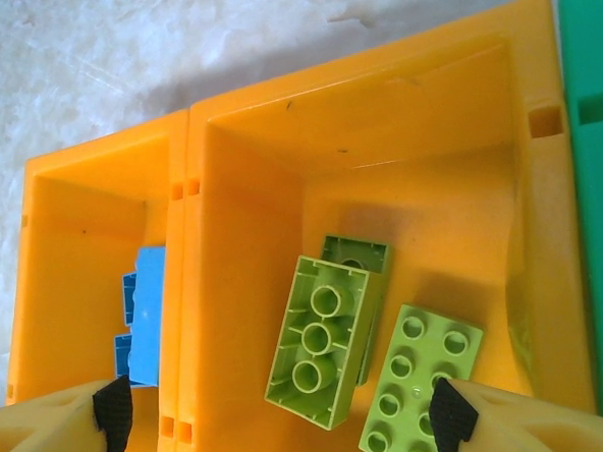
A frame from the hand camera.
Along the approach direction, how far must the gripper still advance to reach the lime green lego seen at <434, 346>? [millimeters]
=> Estimated 54 mm.
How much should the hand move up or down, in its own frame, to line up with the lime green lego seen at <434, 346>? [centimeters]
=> The gripper's vertical error to the lime green lego seen at <434, 346>, expressed in its own frame, is 2.9 cm down.
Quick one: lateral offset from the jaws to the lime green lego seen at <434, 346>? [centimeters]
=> For the lime green lego seen at <434, 346>: 6.1 cm to the right.
